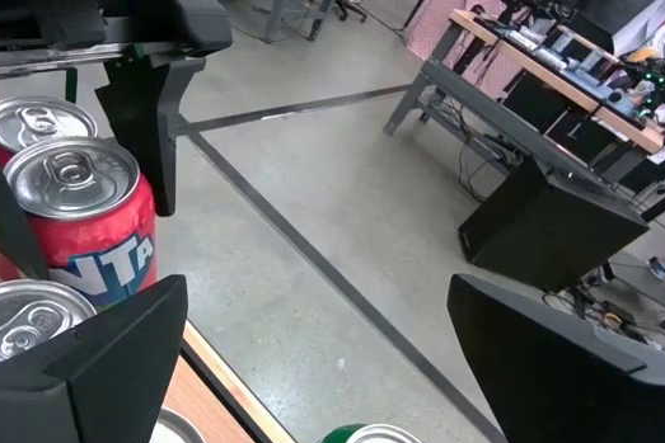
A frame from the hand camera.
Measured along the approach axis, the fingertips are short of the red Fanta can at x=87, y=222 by 5.8 centimeters.
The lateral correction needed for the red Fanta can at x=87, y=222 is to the left.
